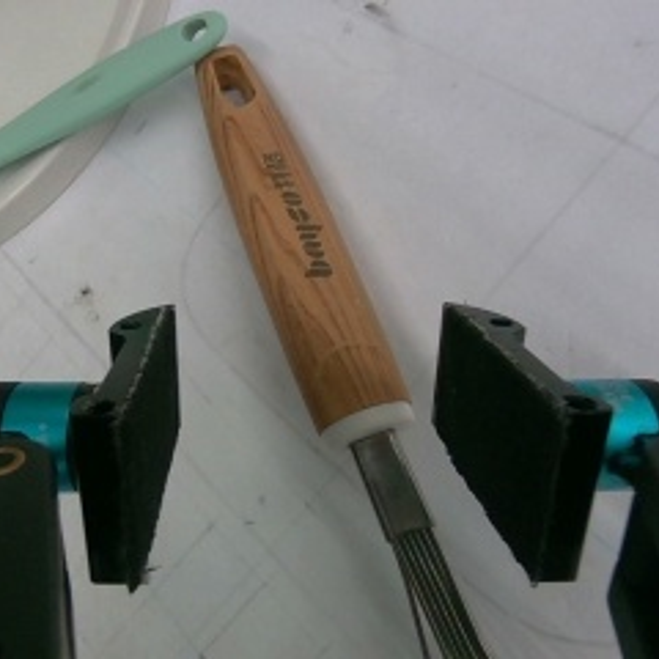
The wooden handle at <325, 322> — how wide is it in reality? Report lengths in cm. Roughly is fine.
2
